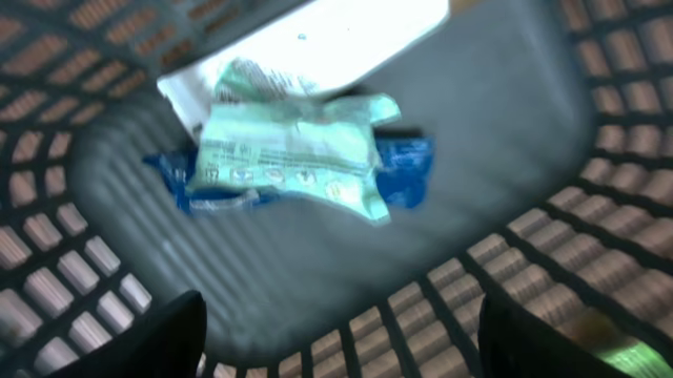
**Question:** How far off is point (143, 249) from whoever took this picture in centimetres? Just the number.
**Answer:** 26

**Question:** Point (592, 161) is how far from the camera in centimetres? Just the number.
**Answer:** 26

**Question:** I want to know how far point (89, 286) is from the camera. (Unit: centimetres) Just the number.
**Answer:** 22

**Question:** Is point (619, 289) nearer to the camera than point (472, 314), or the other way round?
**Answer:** point (619, 289)

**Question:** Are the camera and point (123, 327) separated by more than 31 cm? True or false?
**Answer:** false

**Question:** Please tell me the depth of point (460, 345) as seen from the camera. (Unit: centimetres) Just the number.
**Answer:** 20

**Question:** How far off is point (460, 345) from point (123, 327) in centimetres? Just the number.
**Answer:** 22

